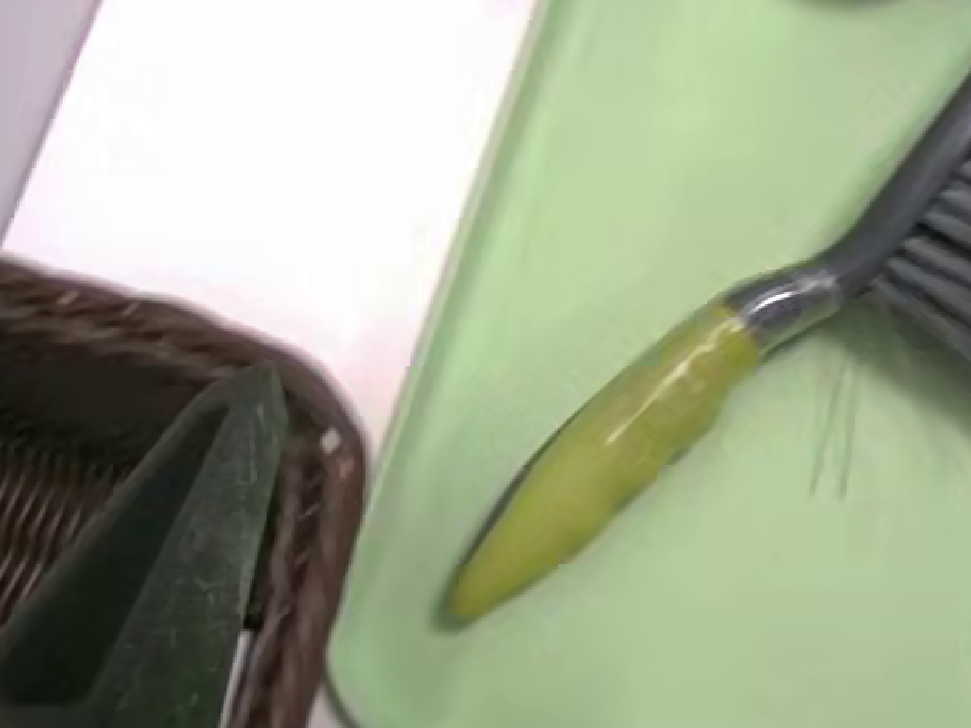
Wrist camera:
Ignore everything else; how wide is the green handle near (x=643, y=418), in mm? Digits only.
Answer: 28
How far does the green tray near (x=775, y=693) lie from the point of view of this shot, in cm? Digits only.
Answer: 28.5
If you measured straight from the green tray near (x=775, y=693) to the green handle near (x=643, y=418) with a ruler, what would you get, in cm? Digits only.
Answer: 8.8
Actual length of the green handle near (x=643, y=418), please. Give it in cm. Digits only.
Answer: 11.5
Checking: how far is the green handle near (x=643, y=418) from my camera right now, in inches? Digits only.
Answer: 10.8
